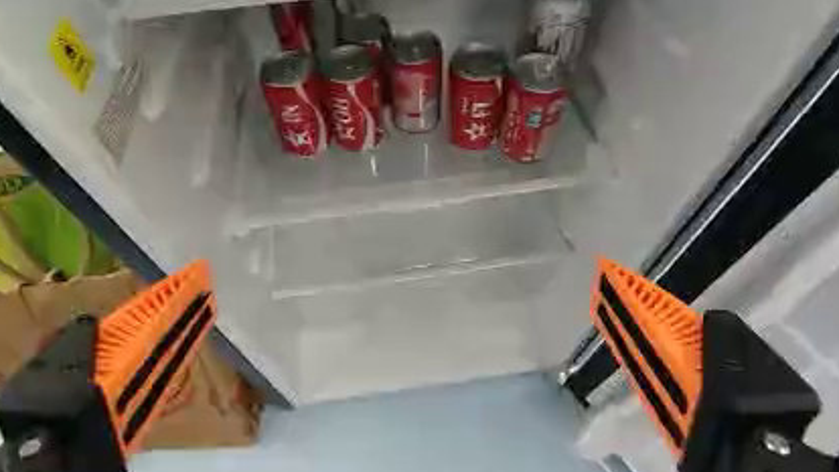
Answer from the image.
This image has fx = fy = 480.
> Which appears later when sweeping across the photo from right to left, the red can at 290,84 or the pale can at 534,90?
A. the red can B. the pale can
A. the red can
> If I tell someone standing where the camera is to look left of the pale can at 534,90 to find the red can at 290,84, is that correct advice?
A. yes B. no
A. yes
